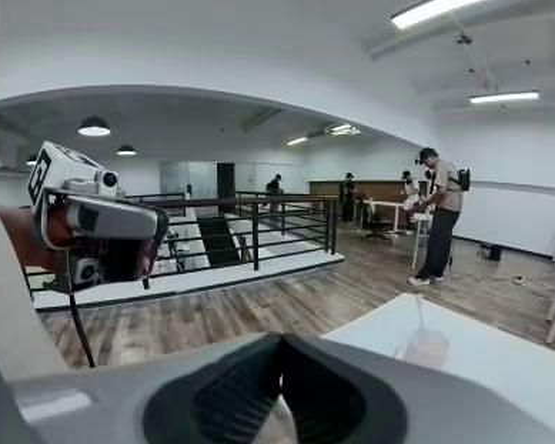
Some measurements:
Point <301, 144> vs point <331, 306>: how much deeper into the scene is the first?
around 3.42 m
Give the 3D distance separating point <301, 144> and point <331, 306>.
around 4.46 m
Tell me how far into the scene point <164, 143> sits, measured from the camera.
around 4.72 m
